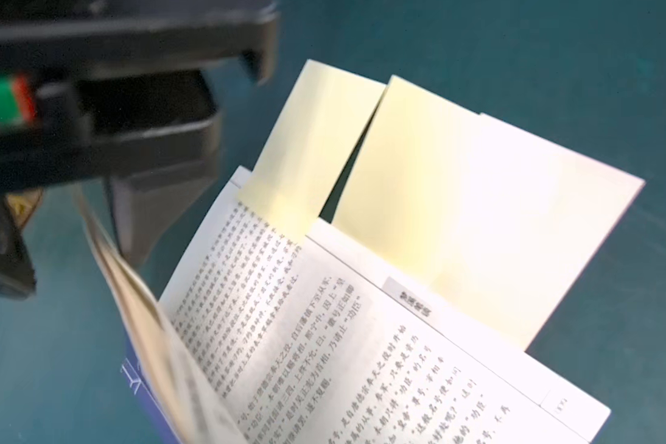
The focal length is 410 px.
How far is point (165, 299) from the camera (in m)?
0.227
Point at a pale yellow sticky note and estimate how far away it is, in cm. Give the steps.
Pixel: (332, 101)
Opposite edges: (269, 223), (347, 72)
Apparent size = √((347 − 269)² + (223 − 72)²) = 170 px
Actual size ≈ 8.0 cm
Depth = focal length × actual size ÷ apparent size = 410 × 8.0 ÷ 170 = 19.3 cm
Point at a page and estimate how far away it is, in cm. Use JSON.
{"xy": [356, 375], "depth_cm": 16.4}
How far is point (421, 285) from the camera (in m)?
0.159
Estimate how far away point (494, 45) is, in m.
0.168
